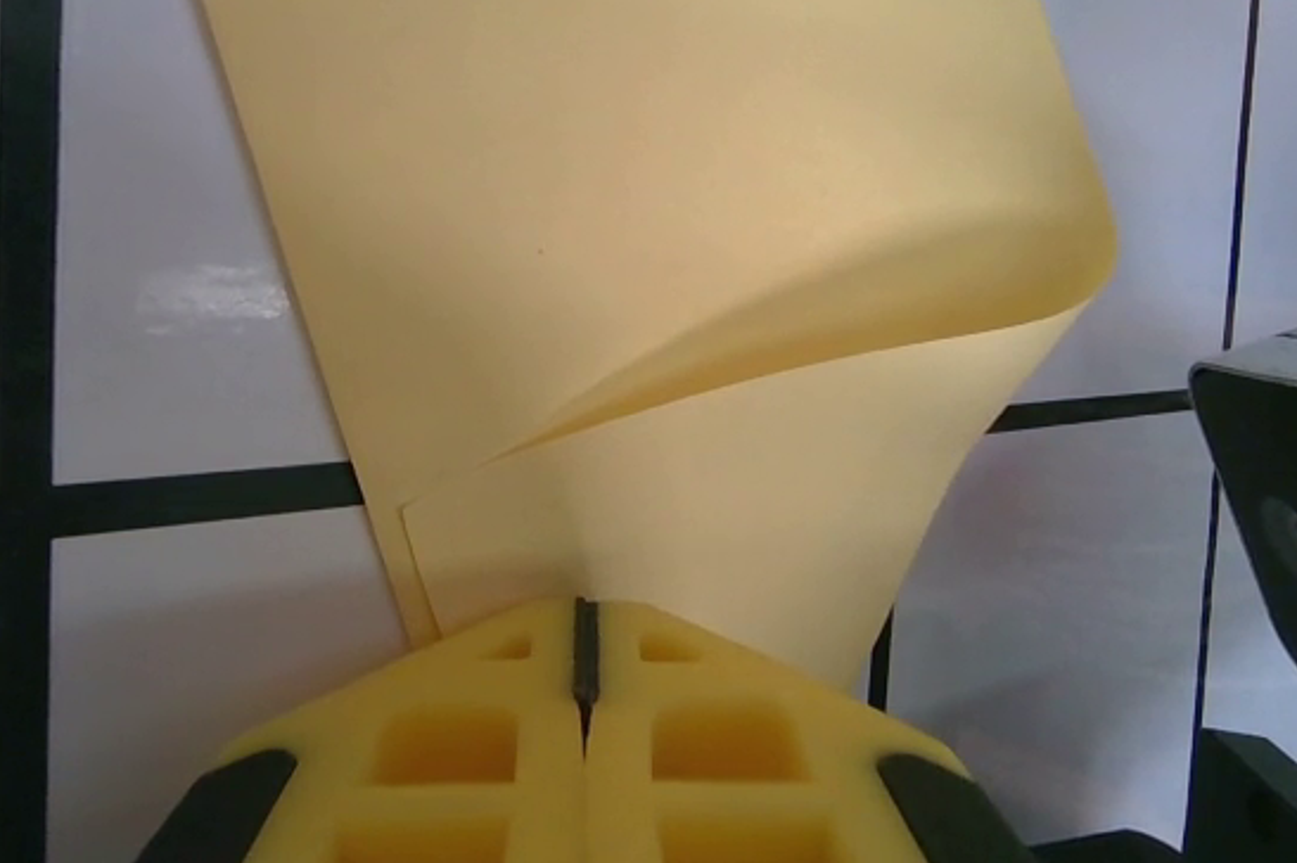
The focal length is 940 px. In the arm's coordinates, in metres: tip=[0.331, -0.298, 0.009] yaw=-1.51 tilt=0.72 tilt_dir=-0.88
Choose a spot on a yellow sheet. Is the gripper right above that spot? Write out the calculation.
Yellow sheet: at (684, 193)
Spot straight below the gripper: (569, 638)
Error right in the picture: about 0.014 m
Error up in the picture: about 0.045 m
Picture right, in the arm's axes = (cos(yaw), sin(yaw)) = (cos(-1.51), sin(-1.51)) = (0.061, -0.998)
Picture up, in the arm's axes = (-sin(yaw), cos(yaw)) = (0.998, 0.061)
Move = error right * picture right + error up * picture up = 0.014 * (0.061, -0.998) + 0.045 * (0.998, 0.061) = (0.046, -0.011) m
Target = tip + move = (0.331, -0.298) + (0.046, -0.011) = (0.377, -0.309) m
Distance to move = sqrt(0.046^2 + (-0.011)^2) = 0.047 m
Lined up (within 0.02 m)? 0.047 >= 0.02, so no
